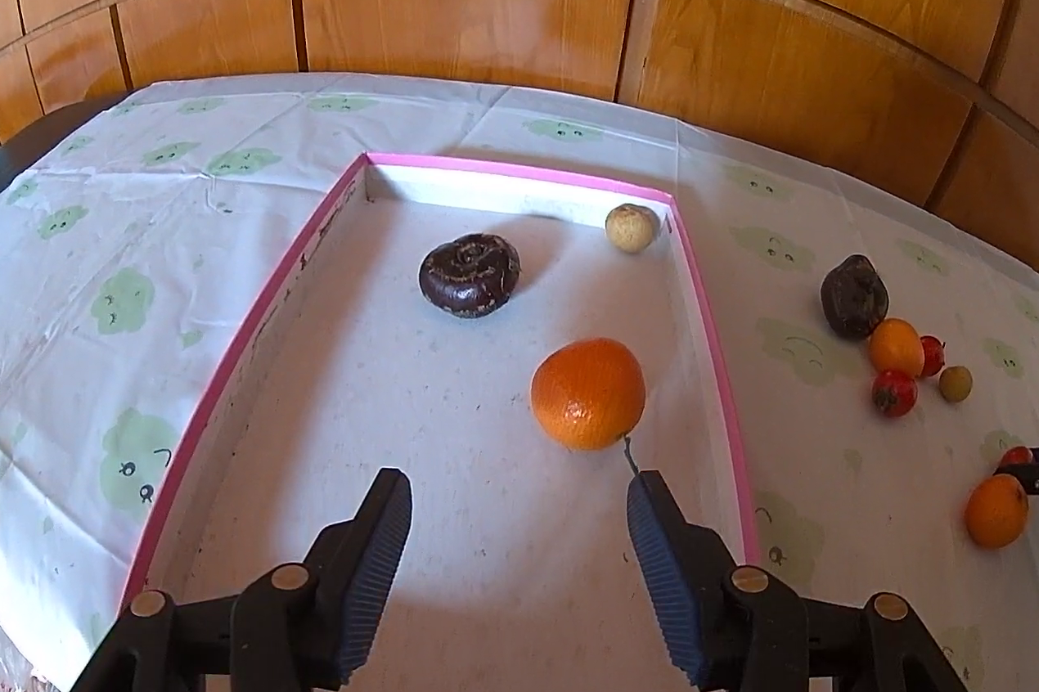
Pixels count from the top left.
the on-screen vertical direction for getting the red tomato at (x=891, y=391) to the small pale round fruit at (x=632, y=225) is up
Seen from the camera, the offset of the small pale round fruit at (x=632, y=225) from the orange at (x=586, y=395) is 0.039 m right, 0.082 m up and 0.097 m forward.
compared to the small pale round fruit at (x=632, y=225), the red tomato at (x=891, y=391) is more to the right in this shot.
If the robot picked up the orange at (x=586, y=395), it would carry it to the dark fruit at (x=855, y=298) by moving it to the right in the frame.
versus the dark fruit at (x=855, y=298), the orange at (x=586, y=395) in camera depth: closer
